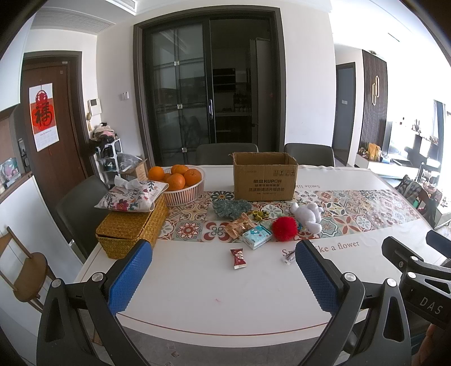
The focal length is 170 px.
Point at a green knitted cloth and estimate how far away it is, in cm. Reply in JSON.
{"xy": [230, 207], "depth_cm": 58.4}
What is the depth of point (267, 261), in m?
0.419
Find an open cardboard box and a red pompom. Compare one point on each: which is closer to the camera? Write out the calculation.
Open cardboard box: at (265, 176), depth ≈ 60.0 cm
Red pompom: at (284, 229), depth ≈ 45.8 cm
Compare the depths: 45.8 < 60.0
Closer: red pompom
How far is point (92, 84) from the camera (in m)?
1.316
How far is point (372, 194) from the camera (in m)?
0.646
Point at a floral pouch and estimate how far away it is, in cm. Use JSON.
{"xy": [132, 196], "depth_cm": 47.3}
